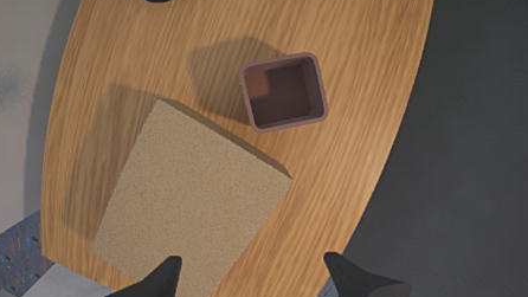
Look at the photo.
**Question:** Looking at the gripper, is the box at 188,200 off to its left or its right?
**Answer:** Pretty sure it's left.

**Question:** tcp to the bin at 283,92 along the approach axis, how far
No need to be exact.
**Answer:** I'd say 11 inches.

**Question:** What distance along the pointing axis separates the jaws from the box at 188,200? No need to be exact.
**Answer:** 8 inches more.

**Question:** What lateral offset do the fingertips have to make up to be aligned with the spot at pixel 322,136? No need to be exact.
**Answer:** Approximately 5 inches right.

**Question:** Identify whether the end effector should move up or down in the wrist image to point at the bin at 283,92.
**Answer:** Up.

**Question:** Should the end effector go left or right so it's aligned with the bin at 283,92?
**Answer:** Going by the photo, right.

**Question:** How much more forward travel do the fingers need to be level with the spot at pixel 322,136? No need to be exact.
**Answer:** 11 inches along the approach axis.

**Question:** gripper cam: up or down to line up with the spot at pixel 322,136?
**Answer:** Up, in the image.

